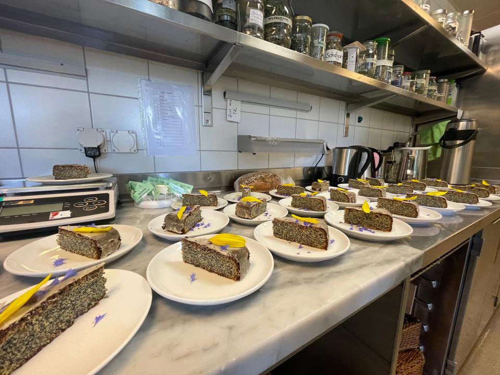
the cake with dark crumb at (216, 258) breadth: 4.3 centimetres
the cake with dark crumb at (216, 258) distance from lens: 37.2 centimetres
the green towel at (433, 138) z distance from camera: 127.6 centimetres
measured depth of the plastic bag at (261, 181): 84.8 centimetres
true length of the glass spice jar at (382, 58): 16.1 centimetres
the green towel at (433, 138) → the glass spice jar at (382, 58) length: 68.3 centimetres
